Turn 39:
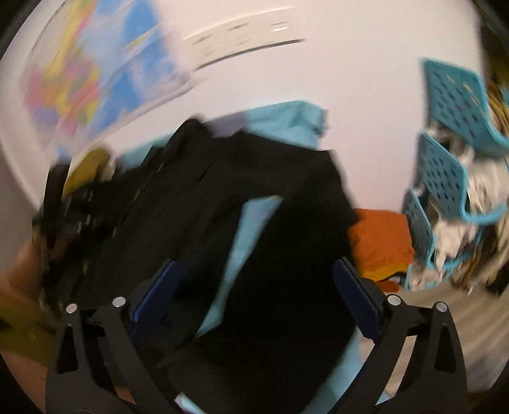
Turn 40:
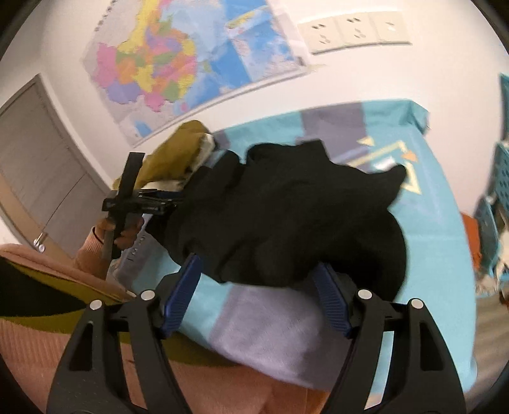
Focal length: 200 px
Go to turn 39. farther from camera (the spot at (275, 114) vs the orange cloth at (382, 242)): the orange cloth at (382, 242)
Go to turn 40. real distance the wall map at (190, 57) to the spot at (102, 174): 1379 millimetres
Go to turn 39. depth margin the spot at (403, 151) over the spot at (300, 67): 89 millimetres
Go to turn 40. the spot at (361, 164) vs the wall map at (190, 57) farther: the wall map at (190, 57)
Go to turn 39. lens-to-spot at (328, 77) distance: 353 millimetres
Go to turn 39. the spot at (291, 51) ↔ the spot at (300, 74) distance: 58 millimetres
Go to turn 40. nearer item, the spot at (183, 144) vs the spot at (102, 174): the spot at (183, 144)
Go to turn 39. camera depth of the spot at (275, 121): 423 millimetres
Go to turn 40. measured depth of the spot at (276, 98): 481 millimetres
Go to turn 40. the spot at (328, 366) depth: 132 millimetres
